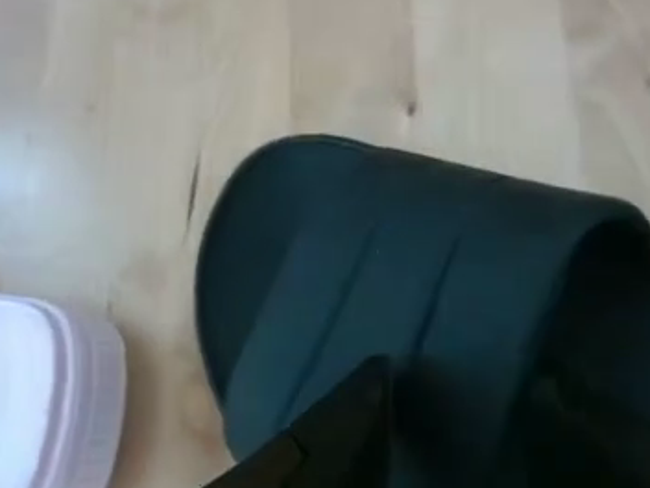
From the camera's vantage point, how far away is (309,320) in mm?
124

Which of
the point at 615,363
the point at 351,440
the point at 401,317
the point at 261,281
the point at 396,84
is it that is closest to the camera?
the point at 351,440

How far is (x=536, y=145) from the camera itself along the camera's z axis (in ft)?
0.549

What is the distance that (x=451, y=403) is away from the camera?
9.8cm

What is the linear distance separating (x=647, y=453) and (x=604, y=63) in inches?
5.30

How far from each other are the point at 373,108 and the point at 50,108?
0.160m

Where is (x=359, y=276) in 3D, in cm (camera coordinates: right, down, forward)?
(0.7, 0.6, 11.9)

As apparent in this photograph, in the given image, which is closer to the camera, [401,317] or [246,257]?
[401,317]

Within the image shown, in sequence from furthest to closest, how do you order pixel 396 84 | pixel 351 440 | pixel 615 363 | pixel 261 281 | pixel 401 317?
pixel 396 84 > pixel 261 281 > pixel 615 363 > pixel 401 317 > pixel 351 440

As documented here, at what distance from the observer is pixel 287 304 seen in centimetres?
13.0

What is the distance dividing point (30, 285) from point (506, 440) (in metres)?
0.218

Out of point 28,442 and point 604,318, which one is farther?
point 28,442

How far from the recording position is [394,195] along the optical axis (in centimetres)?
12.2

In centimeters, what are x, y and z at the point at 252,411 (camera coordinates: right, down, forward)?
(-1.5, 3.6, 12.7)

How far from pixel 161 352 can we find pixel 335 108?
102 mm

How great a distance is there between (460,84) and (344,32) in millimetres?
51

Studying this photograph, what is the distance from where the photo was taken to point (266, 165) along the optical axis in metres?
0.174

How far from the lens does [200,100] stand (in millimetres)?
236

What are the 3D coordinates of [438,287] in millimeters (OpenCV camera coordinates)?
(20, 8, 106)

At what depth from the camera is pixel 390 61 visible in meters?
0.200

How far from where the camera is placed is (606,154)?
0.157 metres
